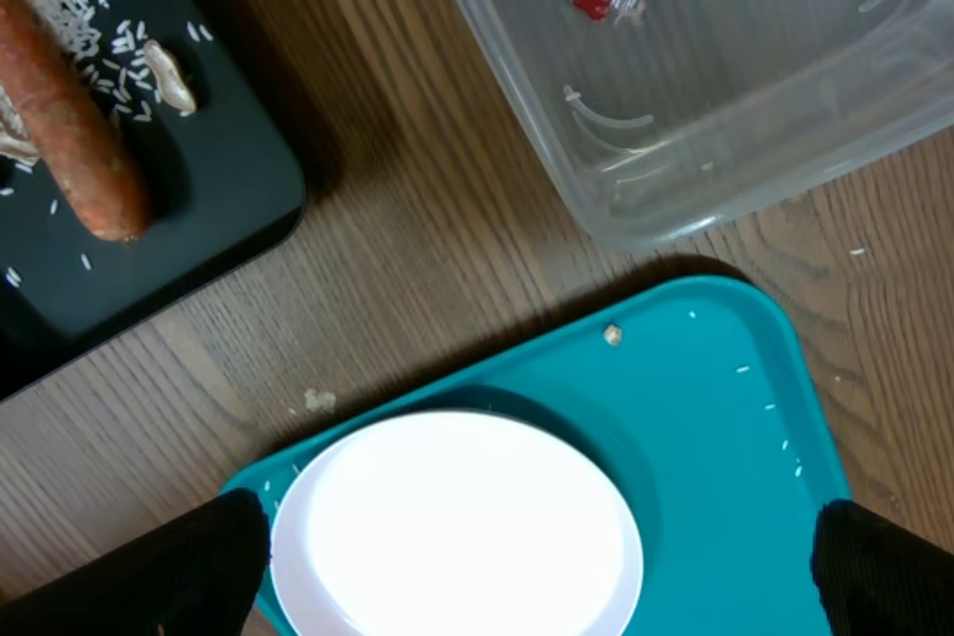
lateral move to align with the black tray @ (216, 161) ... 13.8 centimeters left
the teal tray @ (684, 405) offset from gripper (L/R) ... 7.0 centimeters right
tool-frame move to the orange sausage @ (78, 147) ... 17.5 centimeters left, 3.7 centimeters up and 14.9 centimeters forward
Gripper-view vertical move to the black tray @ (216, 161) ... Up
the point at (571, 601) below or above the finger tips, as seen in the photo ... Below
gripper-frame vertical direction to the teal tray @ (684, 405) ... Down
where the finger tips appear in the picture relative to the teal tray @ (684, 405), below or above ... Below
